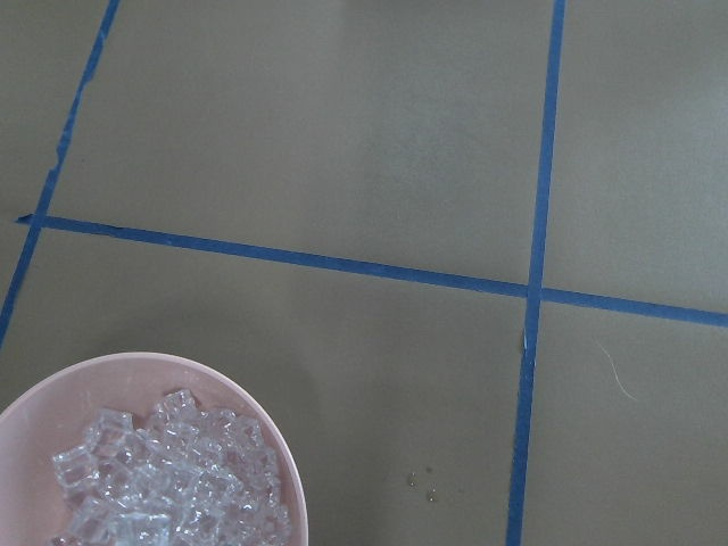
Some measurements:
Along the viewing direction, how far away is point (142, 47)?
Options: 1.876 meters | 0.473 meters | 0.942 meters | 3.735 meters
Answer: 0.473 meters
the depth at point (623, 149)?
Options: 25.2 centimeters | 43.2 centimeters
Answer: 43.2 centimeters
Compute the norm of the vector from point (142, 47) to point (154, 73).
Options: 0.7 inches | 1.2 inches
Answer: 1.2 inches
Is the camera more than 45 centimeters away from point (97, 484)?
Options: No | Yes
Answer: No
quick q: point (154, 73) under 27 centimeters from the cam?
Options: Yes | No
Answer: No
